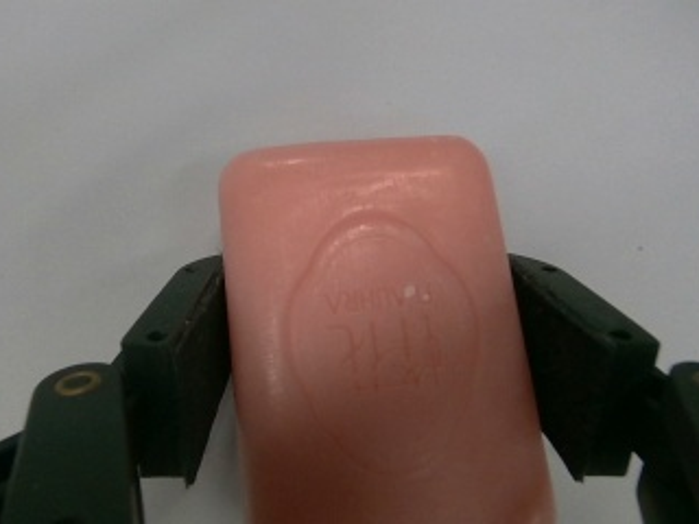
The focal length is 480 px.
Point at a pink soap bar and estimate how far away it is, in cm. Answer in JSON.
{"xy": [392, 437], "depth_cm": 7.5}
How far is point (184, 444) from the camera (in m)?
0.069
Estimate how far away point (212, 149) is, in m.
0.117
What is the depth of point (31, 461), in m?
0.052
